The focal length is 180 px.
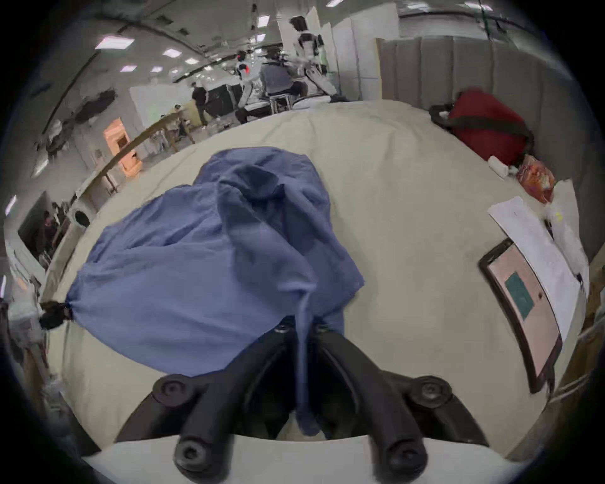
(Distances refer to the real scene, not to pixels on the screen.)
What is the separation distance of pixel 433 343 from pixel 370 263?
3.11 inches

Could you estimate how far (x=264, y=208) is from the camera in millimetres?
252

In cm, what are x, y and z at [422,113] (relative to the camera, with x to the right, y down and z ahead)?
(42.0, -45.1, 42.3)

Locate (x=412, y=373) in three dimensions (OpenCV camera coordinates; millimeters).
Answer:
(69, 83, 79)

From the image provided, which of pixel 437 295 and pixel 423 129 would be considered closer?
pixel 437 295

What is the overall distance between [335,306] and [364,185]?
0.143 m

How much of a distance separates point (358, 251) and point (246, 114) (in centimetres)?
366.8

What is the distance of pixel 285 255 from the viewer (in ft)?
0.614

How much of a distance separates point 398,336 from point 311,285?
0.094 meters

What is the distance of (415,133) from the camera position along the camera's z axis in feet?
0.987

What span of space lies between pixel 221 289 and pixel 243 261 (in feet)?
0.144

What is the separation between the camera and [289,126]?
462 mm

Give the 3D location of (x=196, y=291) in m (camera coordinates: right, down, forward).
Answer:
(-0.133, 0.061, 0.192)

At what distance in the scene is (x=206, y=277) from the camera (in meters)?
0.202

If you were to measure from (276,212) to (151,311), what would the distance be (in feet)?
0.758

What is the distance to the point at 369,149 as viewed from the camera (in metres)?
0.266

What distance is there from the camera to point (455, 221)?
0.467 ft

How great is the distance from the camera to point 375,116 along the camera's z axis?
419mm

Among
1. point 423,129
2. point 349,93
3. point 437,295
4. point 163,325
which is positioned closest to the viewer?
point 437,295

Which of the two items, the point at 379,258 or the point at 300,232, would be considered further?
the point at 300,232

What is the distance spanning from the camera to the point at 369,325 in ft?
0.349

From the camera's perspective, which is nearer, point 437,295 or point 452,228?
point 437,295

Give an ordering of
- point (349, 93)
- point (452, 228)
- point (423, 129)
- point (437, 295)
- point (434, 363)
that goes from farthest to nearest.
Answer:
1. point (349, 93)
2. point (423, 129)
3. point (452, 228)
4. point (437, 295)
5. point (434, 363)
